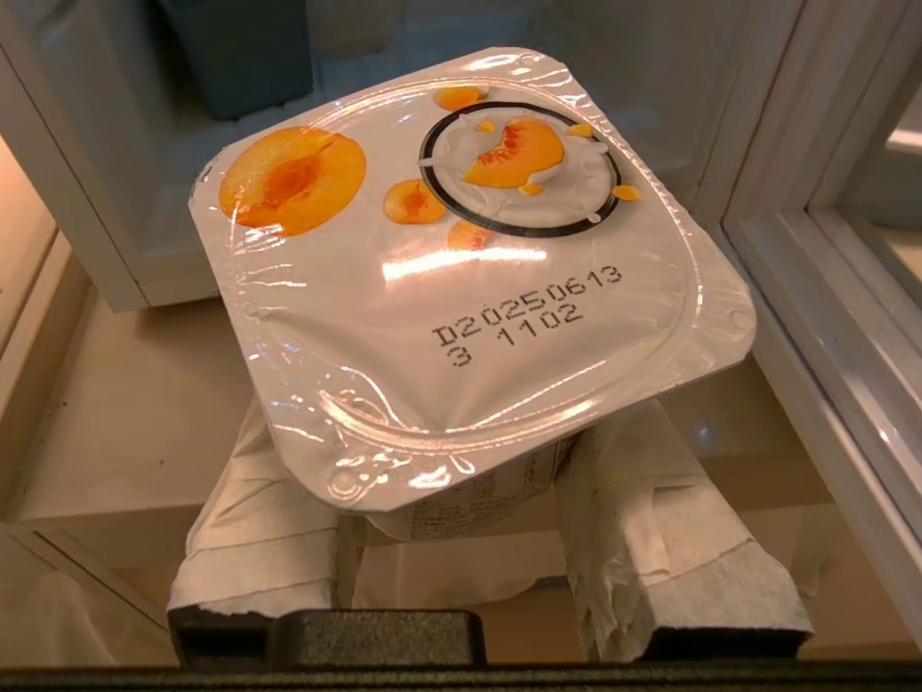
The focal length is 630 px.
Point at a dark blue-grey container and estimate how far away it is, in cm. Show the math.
Pixel: (241, 35)
Edge pixels: (187, 59), (310, 59)
Apparent size = 310 - 187 = 123 px
True size: about 7.8 cm
Depth = focal length * true size / apparent size = 630 * 7.8 / 123 = 40.0 cm
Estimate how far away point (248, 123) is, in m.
0.418
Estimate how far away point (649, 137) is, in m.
0.363
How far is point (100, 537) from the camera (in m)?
0.331
